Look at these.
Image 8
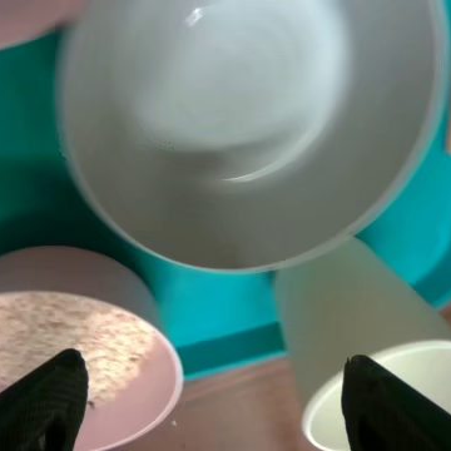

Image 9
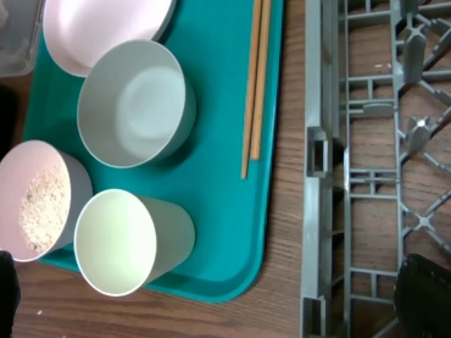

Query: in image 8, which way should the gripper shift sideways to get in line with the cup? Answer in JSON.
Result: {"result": "right"}
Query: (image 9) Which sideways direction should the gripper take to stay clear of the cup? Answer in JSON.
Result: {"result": "right"}
